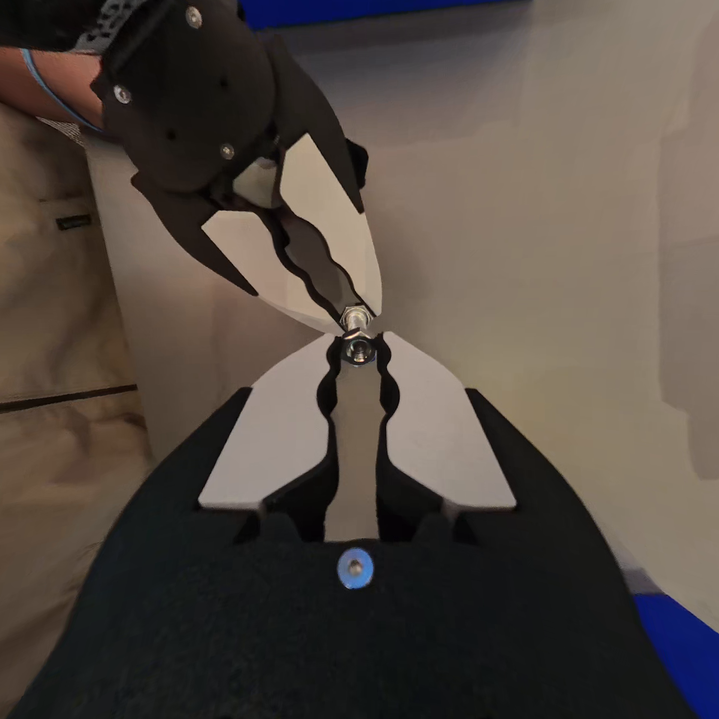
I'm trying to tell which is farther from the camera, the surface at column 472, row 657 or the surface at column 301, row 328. From the camera's viewpoint, the farther of the surface at column 472, row 657 and the surface at column 301, row 328 is the surface at column 301, row 328.
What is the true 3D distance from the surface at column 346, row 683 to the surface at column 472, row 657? Between the surface at column 346, row 683 and the surface at column 472, row 657, the distance is 0.7 inches.
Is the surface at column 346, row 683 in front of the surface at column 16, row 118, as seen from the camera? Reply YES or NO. YES
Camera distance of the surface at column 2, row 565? The surface at column 2, row 565 has a depth from the camera of 8.1 inches.
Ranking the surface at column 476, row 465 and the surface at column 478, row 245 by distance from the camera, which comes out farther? Of the surface at column 476, row 465 and the surface at column 478, row 245, the one with the larger depth is the surface at column 478, row 245.
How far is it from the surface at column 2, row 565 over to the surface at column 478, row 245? The 3D distance between the surface at column 2, row 565 and the surface at column 478, row 245 comes to 16.5 inches.
